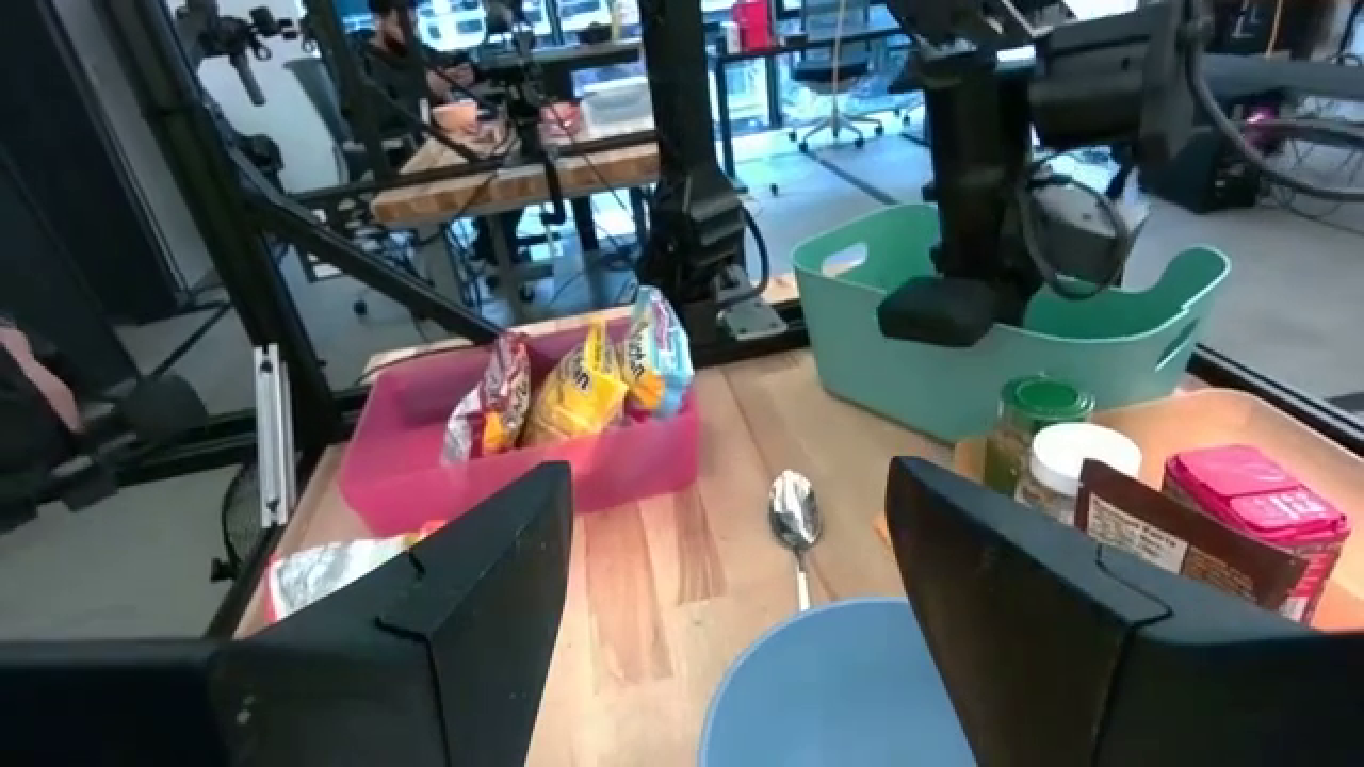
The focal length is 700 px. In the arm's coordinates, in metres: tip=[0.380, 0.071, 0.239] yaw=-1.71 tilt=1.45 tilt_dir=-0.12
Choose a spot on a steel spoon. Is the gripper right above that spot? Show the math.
Steel spoon: pixel (796, 512)
Spot straight below the gripper: below the image
Error right in the image: about 0.022 m
Error up in the image: about 0.270 m
Image right, in the arm's axes = (cos(yaw), sin(yaw)) = (cos(-1.71), sin(-1.71)) = (-0.139, -0.990)
Image up, in the arm's axes = (-sin(yaw), cos(yaw)) = (0.990, -0.139)
Move = error right * image right + error up * image up = 0.022 * (-0.139, -0.990) + 0.270 * (0.990, -0.139) = (0.264, -0.059) m
Goal = tip + move = (0.380, 0.071) + (0.264, -0.059) = (0.644, 0.012) m
Distance to move = sqrt(0.264^2 + (-0.059)^2) = 0.271 m
Lined up (within 0.02 m)? 0.271 >= 0.02, so no
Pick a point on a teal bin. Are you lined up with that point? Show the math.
Teal bin: pixel (917, 382)
Spot straight below the gripper: below the image
Error right in the image: about 0.126 m
Error up in the image: about 0.354 m
Image right, in the arm's axes = (cos(yaw), sin(yaw)) = (cos(-1.71), sin(-1.71)) = (-0.139, -0.990)
Image up, in the arm's axes = (-sin(yaw), cos(yaw)) = (0.990, -0.139)
Move = error right * image right + error up * image up = 0.126 * (-0.139, -0.990) + 0.354 * (0.990, -0.139) = (0.333, -0.174) m
Goal = tip + move = (0.380, 0.071) + (0.333, -0.174) = (0.713, -0.103) m
Distance to move = sqrt(0.333^2 + (-0.174)^2) = 0.376 m
Lined up (within 0.02 m)? 0.376 >= 0.02, so no
